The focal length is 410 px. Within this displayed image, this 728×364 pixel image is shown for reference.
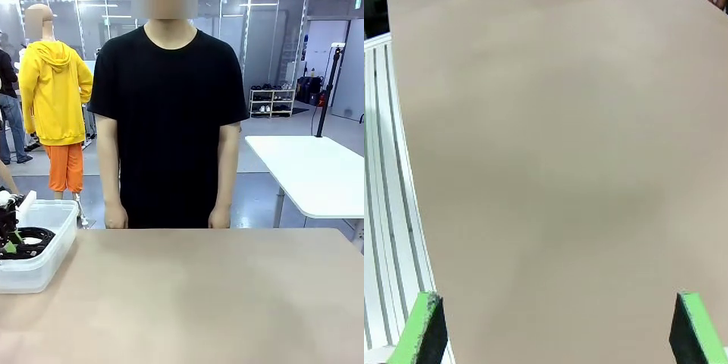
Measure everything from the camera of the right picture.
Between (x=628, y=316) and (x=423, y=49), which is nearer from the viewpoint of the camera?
(x=628, y=316)

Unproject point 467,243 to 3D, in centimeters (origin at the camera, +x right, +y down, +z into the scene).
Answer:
(-8.0, 6.1, 40.7)

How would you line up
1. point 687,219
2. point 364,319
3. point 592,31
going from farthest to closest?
point 592,31
point 364,319
point 687,219

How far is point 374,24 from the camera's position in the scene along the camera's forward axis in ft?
7.089

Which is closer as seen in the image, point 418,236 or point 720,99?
point 720,99

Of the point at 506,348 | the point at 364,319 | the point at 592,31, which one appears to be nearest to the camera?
the point at 506,348

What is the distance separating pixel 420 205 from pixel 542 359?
0.715 ft

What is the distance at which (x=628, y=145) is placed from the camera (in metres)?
0.478

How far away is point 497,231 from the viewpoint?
414 millimetres

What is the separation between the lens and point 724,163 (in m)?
0.452

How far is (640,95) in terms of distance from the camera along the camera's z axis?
53.4 cm

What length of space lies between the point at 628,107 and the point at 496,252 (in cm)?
25.9

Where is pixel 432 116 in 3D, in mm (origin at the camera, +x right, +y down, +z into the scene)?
(-152, -89, 534)

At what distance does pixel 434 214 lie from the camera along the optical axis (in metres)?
0.432

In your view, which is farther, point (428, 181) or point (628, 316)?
point (428, 181)

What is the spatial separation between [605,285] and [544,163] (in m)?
0.163

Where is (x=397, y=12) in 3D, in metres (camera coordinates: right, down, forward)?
(-0.304, -0.351, 0.757)

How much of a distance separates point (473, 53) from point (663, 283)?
45.4 cm

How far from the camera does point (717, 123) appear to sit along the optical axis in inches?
19.49

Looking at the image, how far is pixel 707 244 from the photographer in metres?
0.388

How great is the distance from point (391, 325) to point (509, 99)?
0.345 meters

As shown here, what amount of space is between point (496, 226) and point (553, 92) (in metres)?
0.220

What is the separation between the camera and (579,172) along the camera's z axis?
0.456 meters
